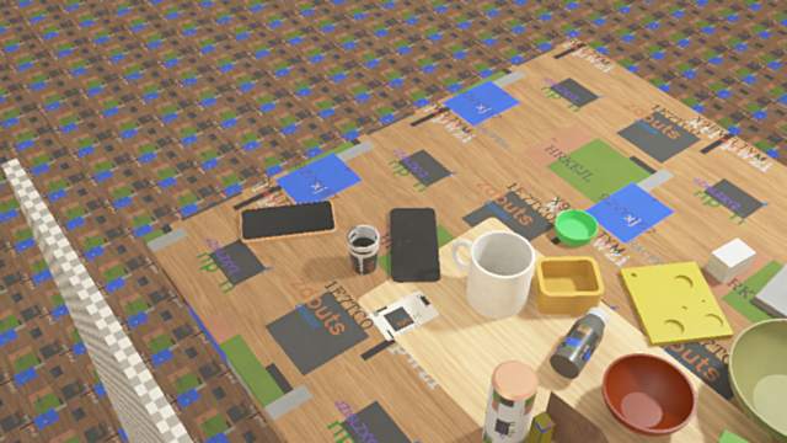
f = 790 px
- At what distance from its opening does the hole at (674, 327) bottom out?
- Approx. 0.006 m
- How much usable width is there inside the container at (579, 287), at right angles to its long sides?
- Approx. 0.059 m
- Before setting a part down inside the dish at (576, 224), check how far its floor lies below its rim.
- Approx. 0.017 m
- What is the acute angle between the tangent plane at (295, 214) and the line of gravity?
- Approx. 90 deg
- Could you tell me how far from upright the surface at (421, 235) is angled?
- Approx. 90 deg
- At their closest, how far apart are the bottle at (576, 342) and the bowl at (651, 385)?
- Approx. 0.032 m
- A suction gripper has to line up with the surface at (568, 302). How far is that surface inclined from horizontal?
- Approx. 89 deg
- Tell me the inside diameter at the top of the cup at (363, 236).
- Approx. 0.042 m
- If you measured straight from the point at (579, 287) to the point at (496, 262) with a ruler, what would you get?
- Approx. 0.126 m
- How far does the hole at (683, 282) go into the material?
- Approx. 0.006 m
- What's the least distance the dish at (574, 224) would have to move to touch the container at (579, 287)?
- Approx. 0.054 m
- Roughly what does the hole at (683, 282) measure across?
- Approx. 0.028 m
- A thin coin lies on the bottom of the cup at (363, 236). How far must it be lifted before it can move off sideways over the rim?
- Approx. 0.057 m
